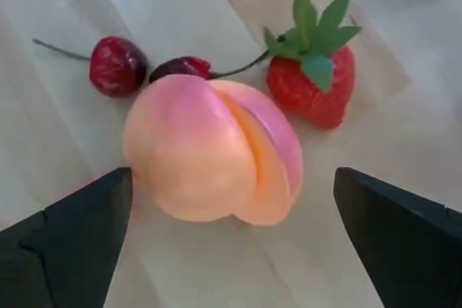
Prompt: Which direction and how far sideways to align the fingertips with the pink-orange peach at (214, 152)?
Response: left: 0.009 metres

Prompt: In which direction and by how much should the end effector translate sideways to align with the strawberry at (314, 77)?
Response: right: 0.024 metres

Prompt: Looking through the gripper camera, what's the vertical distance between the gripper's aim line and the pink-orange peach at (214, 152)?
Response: up: 0.014 metres

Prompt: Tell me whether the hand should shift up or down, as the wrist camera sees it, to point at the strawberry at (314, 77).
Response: up

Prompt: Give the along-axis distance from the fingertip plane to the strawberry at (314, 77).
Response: about 0.014 metres

